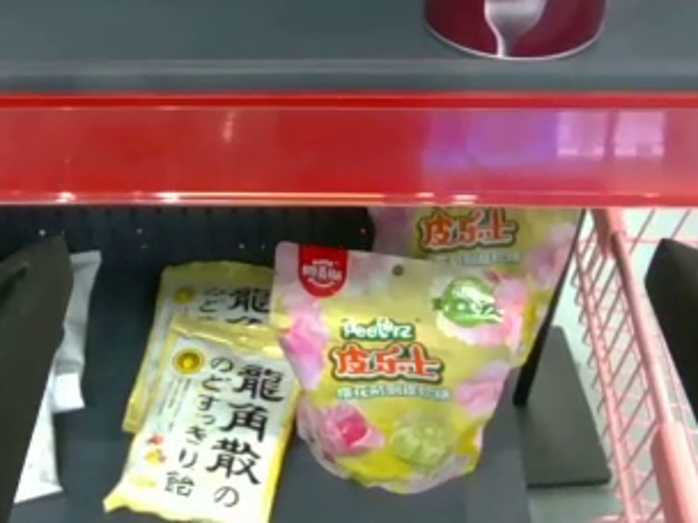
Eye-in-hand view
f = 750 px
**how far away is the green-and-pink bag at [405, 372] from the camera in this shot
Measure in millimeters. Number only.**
531

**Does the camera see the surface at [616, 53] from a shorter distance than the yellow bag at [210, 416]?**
Yes.

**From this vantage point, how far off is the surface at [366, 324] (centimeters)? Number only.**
52.1

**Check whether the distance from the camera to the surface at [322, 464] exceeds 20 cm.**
Yes.

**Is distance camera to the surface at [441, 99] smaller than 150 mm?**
No.

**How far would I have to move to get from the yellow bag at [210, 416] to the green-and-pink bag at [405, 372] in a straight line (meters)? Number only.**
0.184

